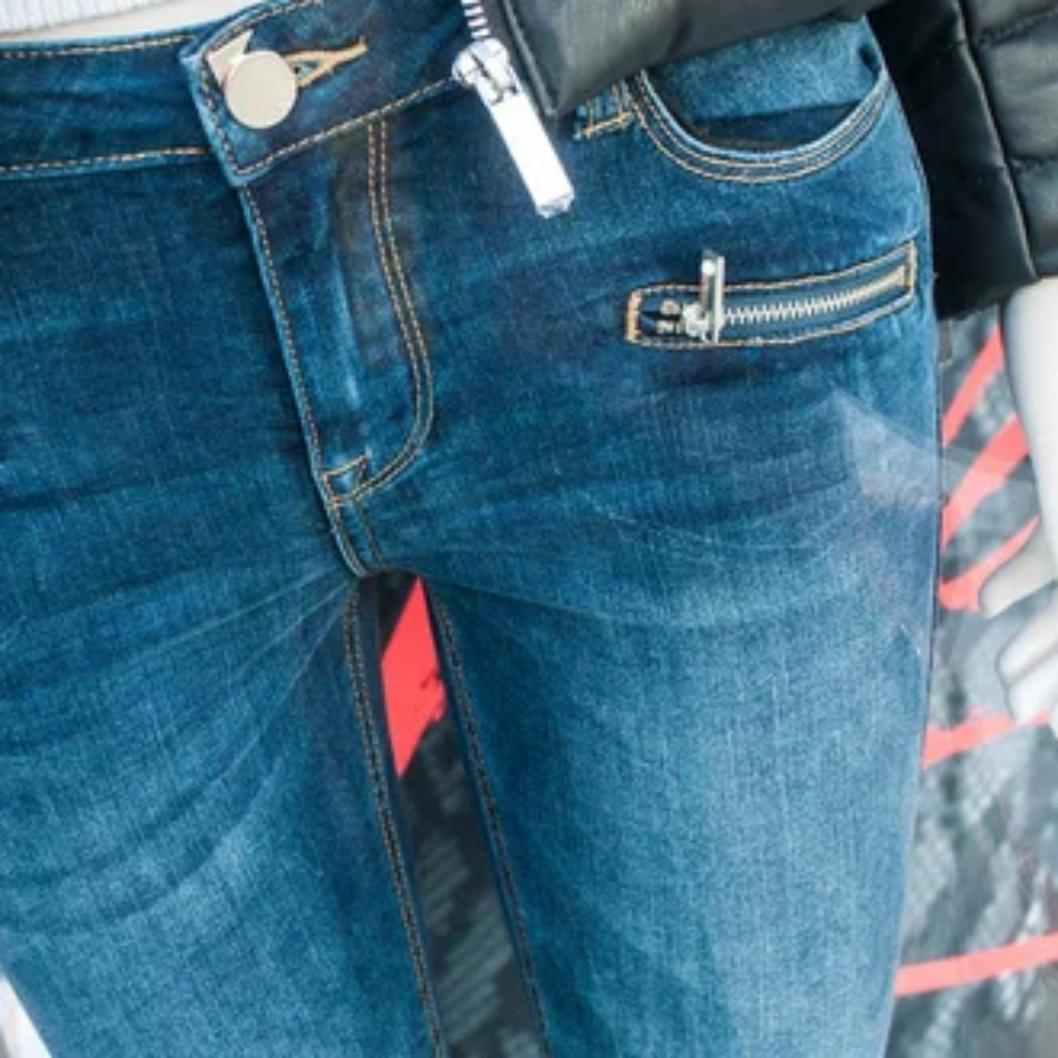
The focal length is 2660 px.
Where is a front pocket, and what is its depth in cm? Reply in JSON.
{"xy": [758, 104], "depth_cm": 77.3}
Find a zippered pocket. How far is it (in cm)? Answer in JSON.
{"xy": [771, 302], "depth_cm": 76.8}
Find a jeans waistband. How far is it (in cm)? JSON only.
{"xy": [190, 91], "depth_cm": 75.3}
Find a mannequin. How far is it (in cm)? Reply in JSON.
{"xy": [1056, 665], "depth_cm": 90.6}
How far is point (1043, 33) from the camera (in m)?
0.833
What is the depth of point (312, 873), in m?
0.888
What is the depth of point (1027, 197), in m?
0.832
